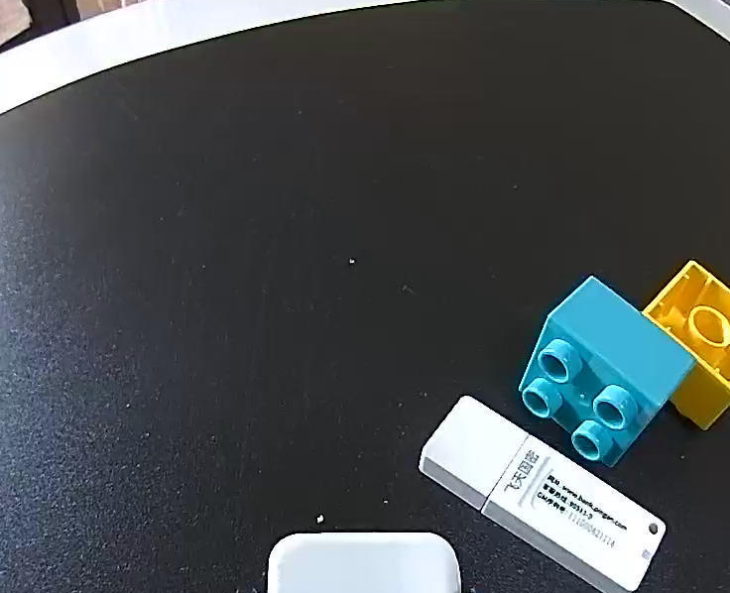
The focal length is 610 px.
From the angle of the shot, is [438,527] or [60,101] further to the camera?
[60,101]

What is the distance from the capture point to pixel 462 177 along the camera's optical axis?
8.18 inches

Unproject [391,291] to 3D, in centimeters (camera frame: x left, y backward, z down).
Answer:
(-0.7, -17.3, -0.2)

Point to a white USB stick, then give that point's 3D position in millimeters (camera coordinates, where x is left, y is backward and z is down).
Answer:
(542,496), at (-39, -123, 42)

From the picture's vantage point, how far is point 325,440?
5.60 inches

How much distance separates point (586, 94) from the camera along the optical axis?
0.25 m

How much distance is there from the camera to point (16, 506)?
13.0 cm

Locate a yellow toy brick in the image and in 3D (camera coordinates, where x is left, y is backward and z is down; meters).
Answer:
[712, 342], at (-0.087, -0.137, 0.007)

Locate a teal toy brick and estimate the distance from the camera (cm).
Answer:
[601, 372], 12.3 cm

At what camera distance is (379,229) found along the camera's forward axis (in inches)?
7.47

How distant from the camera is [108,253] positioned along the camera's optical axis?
186 millimetres

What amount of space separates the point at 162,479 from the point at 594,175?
0.584 ft

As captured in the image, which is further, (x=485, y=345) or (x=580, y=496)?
(x=485, y=345)

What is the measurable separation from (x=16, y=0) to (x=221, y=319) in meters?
2.10

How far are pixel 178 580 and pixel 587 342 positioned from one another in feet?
0.34

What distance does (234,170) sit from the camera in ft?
0.69

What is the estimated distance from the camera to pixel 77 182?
0.700 feet

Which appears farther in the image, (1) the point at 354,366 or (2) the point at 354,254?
(2) the point at 354,254

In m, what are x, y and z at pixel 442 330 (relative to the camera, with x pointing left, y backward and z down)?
(-0.021, -0.164, 0.009)

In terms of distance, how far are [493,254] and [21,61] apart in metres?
0.29
